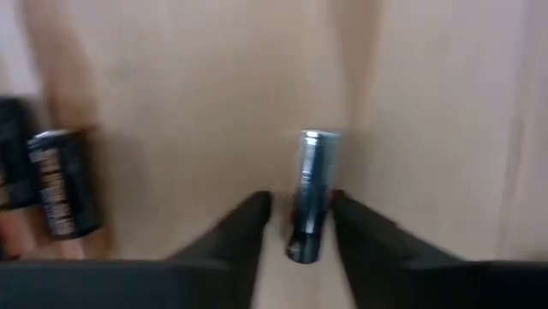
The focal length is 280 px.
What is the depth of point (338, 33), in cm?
8.5
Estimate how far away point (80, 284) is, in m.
0.036
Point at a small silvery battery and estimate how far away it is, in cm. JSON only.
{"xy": [310, 190], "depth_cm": 9.0}
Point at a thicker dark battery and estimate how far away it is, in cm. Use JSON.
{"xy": [60, 184], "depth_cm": 8.2}
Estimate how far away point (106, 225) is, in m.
0.091
